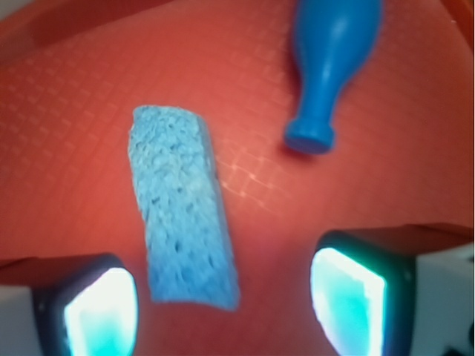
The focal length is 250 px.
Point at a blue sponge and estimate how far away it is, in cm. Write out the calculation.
Position in the image: (184, 211)
Endpoints: (165, 107), (196, 302)
Span in the image = sqrt((196 - 165)^2 + (302 - 107)^2) = 197 px
Actual span: about 6.6 cm
Distance = focal length * actual span / span in the image = 250 * 6.6 / 197 = 8.4 cm
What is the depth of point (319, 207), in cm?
9.8
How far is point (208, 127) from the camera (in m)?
0.10
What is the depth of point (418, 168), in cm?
9.9
